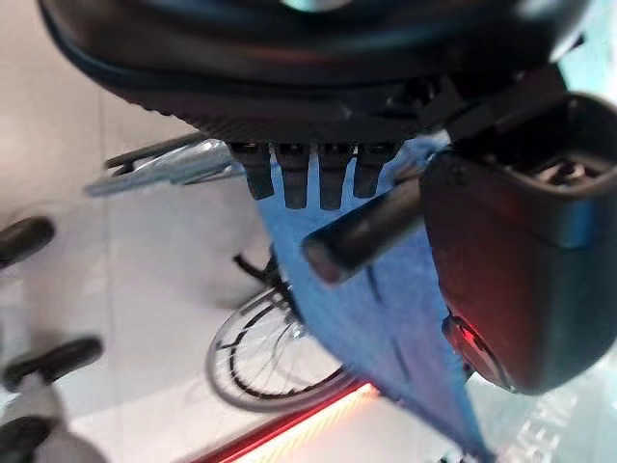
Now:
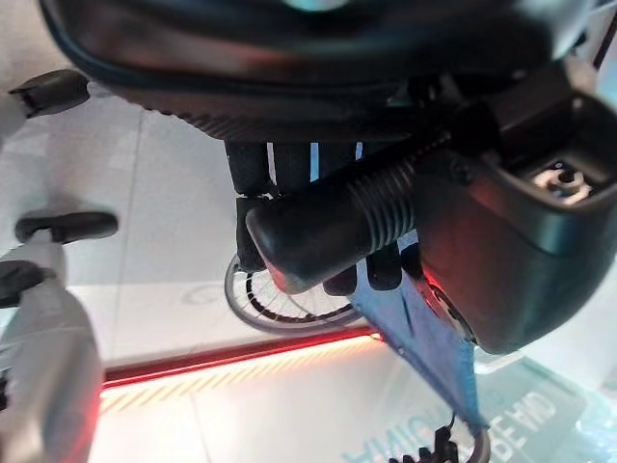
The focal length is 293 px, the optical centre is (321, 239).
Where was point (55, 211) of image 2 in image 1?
[39, 351]
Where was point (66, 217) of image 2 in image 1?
[51, 354]
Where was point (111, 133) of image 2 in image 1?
[82, 262]
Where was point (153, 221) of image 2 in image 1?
[137, 331]
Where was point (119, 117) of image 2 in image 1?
[87, 245]
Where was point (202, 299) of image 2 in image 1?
[202, 395]
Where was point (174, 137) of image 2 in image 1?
[143, 248]
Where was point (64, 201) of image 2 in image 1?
[46, 338]
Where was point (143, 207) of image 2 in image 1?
[125, 322]
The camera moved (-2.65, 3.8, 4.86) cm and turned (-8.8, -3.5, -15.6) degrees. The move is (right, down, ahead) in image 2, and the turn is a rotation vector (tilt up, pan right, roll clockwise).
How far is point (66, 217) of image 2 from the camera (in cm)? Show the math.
Same point in image 1: (51, 354)
Lens distortion: small
Corrected for the turn = (51, 354) rotated by (8.8, 3.5, 15.6) degrees = (76, 234)
Parallax in y = 234 - 217 = 17 px
Pixels from centre = 234 - 239 = -5 px
Depth = (focal length * move down - pixels from centre * move ahead) / parallax = (293 * 3.8 - (-5) * 4.86) / 17 = (1113.4 - (-24.3)) / 17 = 1137.7 / 17 = 66.9 cm
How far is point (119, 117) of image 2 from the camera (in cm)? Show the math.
Same point in image 1: (87, 245)
Lens distortion: small
Corrected for the turn = (87, 245) rotated by (8.8, 3.5, 15.6) degrees = (122, 141)
Parallax in y = 141 - 117 = 24 px
Pixels from centre = 141 - 239 = -98 px
Depth = (focal length * move down - pixels from centre * move ahead) / parallax = (293 * 3.8 - (-98) * 4.86) / 24 = (1113.4 - (-476.28)) / 24 = 1589.68 / 24 = 66.2 cm
